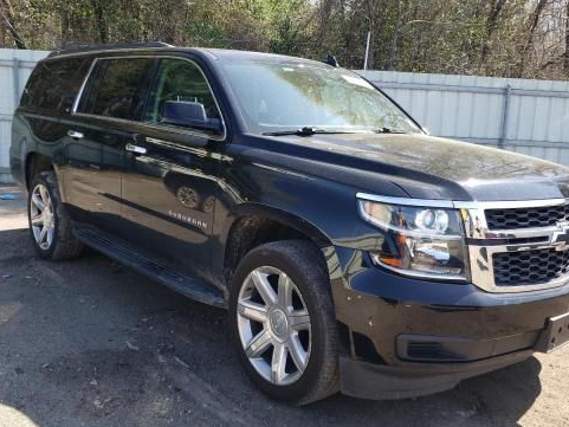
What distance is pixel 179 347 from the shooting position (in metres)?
4.28

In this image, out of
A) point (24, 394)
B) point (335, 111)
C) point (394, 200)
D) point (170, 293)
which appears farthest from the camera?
point (170, 293)

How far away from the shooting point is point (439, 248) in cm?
292

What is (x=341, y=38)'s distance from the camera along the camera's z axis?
1418 centimetres

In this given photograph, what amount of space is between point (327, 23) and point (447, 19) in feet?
8.45

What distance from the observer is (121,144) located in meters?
4.83

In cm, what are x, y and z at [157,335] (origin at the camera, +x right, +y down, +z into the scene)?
(-87, 84, 447)

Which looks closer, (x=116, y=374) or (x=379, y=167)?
(x=379, y=167)

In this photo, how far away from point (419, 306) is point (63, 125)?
160 inches

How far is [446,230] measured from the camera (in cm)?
293

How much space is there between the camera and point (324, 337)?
123 inches

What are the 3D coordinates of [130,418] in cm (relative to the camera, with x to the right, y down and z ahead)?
(-81, 107, 341)

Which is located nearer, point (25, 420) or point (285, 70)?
point (25, 420)

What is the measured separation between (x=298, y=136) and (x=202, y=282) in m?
1.12

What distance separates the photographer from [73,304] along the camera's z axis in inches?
199

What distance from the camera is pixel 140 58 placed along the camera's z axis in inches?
196

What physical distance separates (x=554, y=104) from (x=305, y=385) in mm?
9434

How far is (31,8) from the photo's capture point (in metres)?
15.2

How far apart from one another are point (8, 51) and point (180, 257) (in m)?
8.23

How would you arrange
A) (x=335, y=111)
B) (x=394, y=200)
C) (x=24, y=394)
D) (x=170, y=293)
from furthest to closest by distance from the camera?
(x=170, y=293) → (x=335, y=111) → (x=24, y=394) → (x=394, y=200)

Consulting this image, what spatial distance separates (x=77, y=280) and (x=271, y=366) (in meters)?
2.72

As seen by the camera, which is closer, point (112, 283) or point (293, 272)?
point (293, 272)

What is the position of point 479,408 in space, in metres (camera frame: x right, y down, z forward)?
(1.09, 1.09, 3.57)
